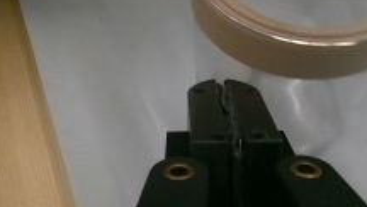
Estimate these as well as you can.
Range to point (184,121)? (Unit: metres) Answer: 0.199 m
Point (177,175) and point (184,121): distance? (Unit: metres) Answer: 0.126 m
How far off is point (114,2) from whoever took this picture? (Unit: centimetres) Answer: 24.8 cm
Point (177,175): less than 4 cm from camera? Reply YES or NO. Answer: NO
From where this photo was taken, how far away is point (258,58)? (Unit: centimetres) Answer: 11.4 cm
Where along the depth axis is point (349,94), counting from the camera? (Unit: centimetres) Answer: 20.3 cm
